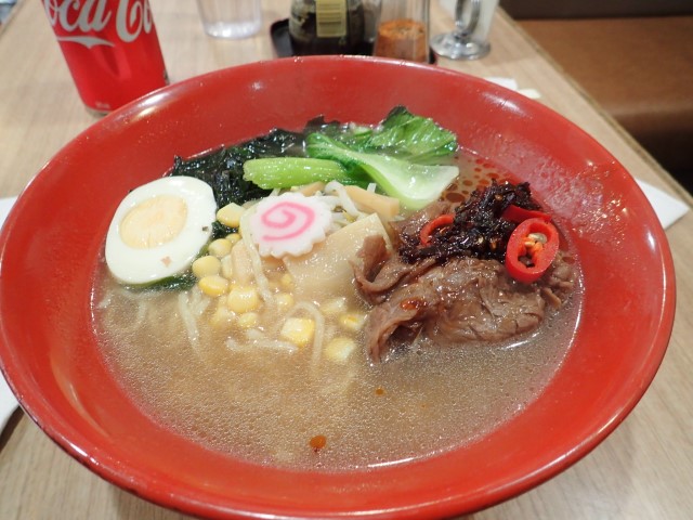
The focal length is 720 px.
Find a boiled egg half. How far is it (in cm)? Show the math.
Pixel: (159, 230)
Opposite edges: (113, 274), (208, 184)
Size in the image = √((208 − 113)² + (274 − 184)²) = 131 px
Actual size ≈ 5.4 cm
Distance from the camera = focal length × actual size / size in the image = 720 × 5.4 / 131 = 29.7 cm
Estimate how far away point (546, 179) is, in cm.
30.4
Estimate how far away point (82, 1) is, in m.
0.320
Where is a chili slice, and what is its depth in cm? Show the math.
Pixel: (531, 249)
Opposite edges: (518, 281), (544, 220)
Size in the image = √((544 − 518)² + (281 − 220)²) = 66 px
Actual size ≈ 2.4 cm
Distance from the camera = focal length × actual size / size in the image = 720 × 2.4 / 66 = 26.2 cm
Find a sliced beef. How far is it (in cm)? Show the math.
Pixel: (455, 307)
Opposite edges: (368, 322), (539, 294)
Size in the image = √((539 − 368)² + (322 − 294)²) = 173 px
Actual size ≈ 6.3 cm
Distance from the camera = focal length × actual size / size in the image = 720 × 6.3 / 173 = 26.2 cm
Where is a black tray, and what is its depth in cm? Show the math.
Pixel: (287, 49)
Opposite edges: (270, 34), (434, 62)
Size in the image = √((434 − 270)² + (62 − 34)²) = 166 px
Actual size ≈ 10.2 cm
Distance from the camera = focal length × actual size / size in the image = 720 × 10.2 / 166 = 44.2 cm
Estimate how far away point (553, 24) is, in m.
0.599
